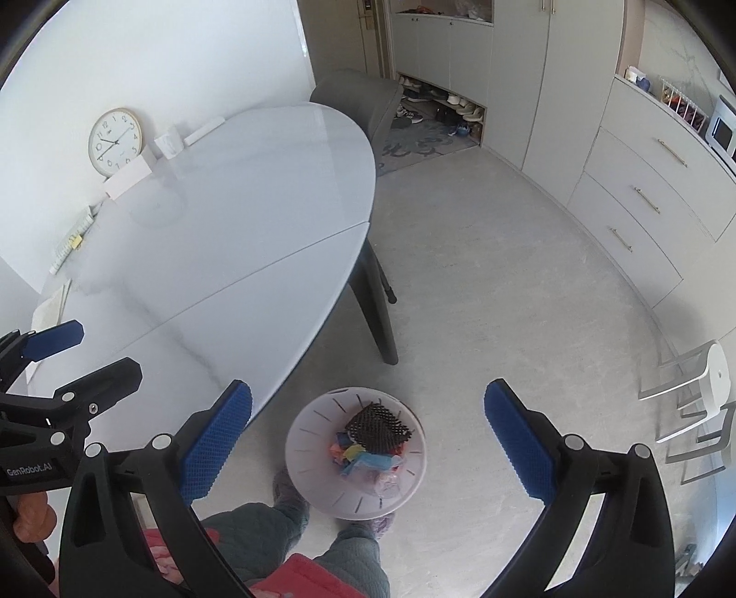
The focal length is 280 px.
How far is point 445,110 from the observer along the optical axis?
1.846 metres

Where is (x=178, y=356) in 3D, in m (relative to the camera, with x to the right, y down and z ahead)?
(-0.261, 0.074, 0.326)

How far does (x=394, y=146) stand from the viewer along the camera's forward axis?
5.882ft

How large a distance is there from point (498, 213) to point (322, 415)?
4.518 feet

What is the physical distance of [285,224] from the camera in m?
0.421

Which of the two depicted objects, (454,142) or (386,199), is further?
(454,142)

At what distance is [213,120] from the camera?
0.715 meters

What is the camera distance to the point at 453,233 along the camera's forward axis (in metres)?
1.342

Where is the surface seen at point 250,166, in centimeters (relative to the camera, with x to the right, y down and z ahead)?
(-25.7, -30.2, 53.6)

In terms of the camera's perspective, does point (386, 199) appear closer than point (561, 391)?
No

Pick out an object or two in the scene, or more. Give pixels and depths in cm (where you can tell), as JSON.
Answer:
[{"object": "white stool", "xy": [709, 387]}, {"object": "grey chair", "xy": [364, 101], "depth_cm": 59.0}, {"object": "white round bin", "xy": [309, 442], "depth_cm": 53.9}, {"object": "white marble oval table", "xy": [221, 230], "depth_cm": 43.6}, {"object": "cup", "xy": [167, 144], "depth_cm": 63.2}]

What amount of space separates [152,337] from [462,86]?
7.291 ft

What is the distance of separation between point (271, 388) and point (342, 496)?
364 mm

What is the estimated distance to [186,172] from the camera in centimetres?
59.1

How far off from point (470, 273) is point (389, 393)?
2.100 ft

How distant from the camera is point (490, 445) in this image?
85.7cm

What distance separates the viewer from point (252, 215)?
44.3 cm

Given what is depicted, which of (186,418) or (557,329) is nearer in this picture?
(186,418)
